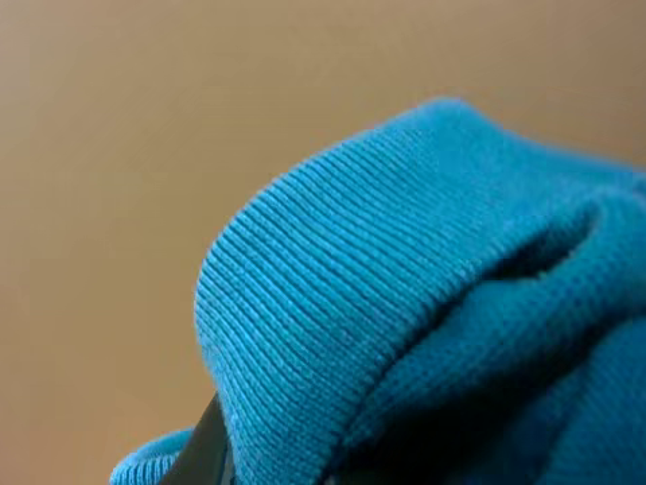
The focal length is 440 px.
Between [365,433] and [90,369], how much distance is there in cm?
39.5

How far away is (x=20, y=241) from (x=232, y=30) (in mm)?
241

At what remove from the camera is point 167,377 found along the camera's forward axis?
1.223ft

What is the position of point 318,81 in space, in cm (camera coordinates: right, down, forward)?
(-0.4, -11.2, 30.5)

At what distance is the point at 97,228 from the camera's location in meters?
0.33

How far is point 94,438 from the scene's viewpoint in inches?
16.51

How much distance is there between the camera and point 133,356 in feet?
1.21

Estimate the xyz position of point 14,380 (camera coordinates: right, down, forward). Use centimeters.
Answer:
(-30.8, 13.8, 40.7)

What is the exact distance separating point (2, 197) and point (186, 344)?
191 mm

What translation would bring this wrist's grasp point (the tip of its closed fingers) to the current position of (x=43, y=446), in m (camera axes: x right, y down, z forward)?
(-0.288, 0.183, 0.341)

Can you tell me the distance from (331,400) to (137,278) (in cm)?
32.4

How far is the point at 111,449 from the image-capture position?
0.42 m

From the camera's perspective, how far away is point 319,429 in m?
0.06

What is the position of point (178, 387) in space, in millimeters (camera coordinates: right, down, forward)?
(-128, 128, 376)

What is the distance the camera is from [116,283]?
13.67 inches

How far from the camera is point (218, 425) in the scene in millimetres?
68

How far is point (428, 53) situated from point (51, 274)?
0.34 metres

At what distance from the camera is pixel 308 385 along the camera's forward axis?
6.2 centimetres

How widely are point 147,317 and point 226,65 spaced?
211 millimetres
